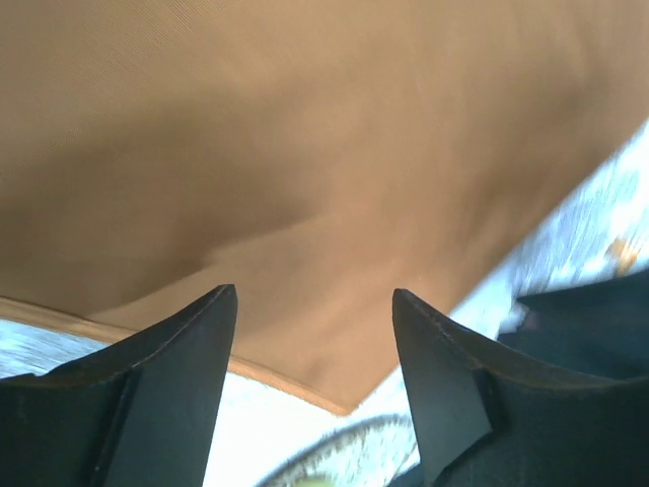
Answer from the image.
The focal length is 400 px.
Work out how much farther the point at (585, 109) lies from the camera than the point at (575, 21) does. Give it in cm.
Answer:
4.1
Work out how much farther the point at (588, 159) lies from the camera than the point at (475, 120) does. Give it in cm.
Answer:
7.4
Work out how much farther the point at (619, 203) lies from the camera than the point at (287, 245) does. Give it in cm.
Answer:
15.5
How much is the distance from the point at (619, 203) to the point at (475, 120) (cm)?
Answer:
22.4
